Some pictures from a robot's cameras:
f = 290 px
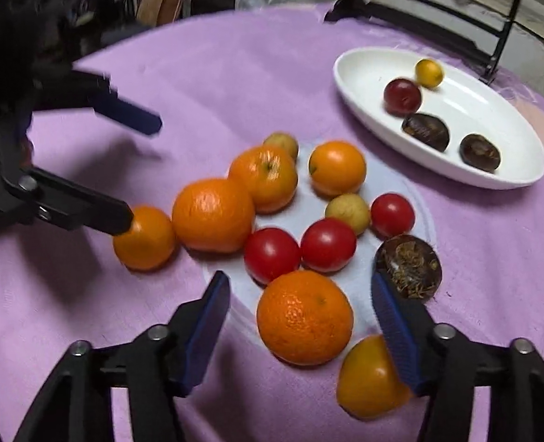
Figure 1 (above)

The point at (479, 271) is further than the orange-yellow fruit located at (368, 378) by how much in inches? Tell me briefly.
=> Looks like 2.2 inches.
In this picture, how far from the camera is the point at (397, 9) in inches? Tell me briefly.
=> Somewhere near 16.6 inches.
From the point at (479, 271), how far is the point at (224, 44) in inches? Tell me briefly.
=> Looks like 16.0 inches.
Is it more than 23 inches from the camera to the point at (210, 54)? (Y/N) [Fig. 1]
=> N
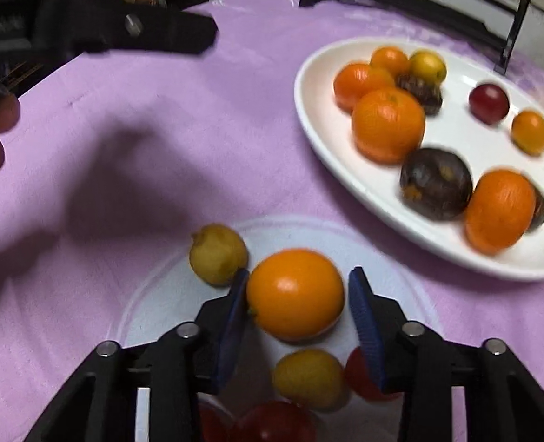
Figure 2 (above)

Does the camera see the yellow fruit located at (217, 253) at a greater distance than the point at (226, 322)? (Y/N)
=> Y
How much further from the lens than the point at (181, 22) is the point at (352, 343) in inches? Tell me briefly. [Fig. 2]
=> 1.4 inches, approximately.
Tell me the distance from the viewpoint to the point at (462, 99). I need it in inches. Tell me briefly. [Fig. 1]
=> About 11.2 inches.
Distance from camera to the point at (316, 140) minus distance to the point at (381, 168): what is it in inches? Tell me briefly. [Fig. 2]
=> Looks like -1.0 inches.
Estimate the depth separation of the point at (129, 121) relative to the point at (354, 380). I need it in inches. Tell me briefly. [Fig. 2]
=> About 4.5 inches.
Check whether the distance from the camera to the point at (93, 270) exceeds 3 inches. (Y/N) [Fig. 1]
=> Y
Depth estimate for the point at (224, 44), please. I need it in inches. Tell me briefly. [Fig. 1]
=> Estimated at 13.8 inches.
